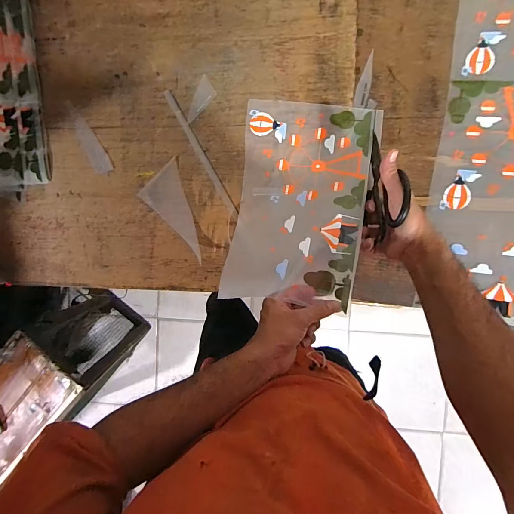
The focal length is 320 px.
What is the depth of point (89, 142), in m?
0.582
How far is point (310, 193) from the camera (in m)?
0.478
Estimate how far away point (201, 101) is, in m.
0.561
